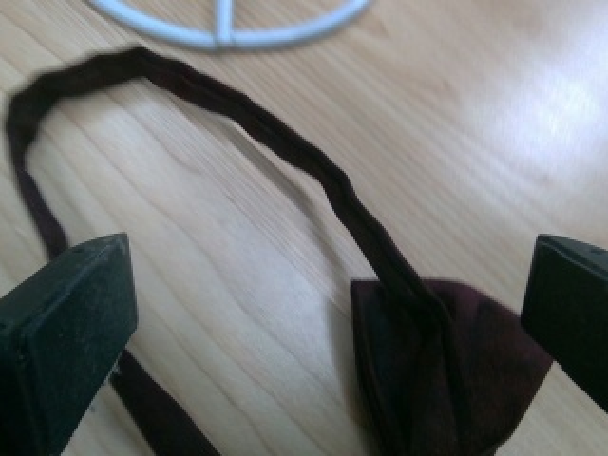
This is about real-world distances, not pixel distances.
Please estimate how far the spot at <464, 430> lies from the spot at <208, 303>. Answer: About 7.4 centimeters.
Compare the depth of the spot at <595, 337> and the spot at <208, 303>. Which is farther? Answer: The more distant is the spot at <208, 303>.
Am I right that the spot at <386, 101> is closer to the camera than the spot at <398, 386>, or not? Answer: no
